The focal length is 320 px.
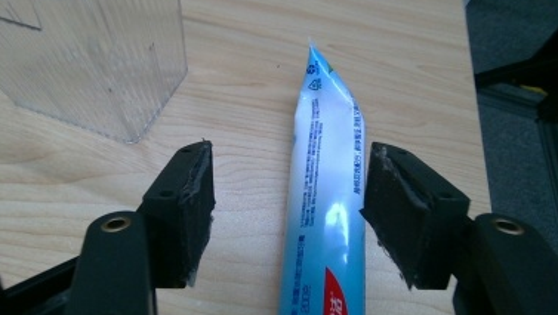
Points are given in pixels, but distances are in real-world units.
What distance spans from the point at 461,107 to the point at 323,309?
0.19m

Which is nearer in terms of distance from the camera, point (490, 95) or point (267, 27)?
point (267, 27)

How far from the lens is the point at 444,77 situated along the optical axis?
265 mm

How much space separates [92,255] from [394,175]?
7.3 centimetres

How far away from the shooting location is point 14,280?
6.16 inches

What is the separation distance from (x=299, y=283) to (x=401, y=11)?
28.0 centimetres

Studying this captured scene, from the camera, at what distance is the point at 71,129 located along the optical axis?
0.677 ft

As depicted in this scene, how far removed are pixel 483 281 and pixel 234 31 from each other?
0.852ft

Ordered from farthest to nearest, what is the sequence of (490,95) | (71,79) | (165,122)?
(490,95), (165,122), (71,79)

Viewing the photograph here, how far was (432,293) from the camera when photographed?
0.17 m

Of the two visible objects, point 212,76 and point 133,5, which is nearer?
point 133,5

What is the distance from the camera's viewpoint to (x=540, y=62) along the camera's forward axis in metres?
0.93

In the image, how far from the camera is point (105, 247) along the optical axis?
6.0 cm

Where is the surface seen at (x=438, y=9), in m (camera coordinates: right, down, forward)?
(0.155, -0.144, 0.318)

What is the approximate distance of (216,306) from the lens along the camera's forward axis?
16.0cm

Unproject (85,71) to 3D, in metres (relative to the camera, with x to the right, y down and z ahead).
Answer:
(-0.093, -0.041, 0.149)

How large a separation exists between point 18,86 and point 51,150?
42 millimetres

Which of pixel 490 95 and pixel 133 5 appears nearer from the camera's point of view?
pixel 133 5

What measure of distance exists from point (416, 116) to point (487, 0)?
60.61 inches

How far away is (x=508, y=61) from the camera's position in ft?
3.93

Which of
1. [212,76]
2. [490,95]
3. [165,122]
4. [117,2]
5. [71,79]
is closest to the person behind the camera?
[117,2]

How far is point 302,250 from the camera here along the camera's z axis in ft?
0.48

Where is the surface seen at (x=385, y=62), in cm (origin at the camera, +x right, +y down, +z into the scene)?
(8.7, -7.8, 26.8)
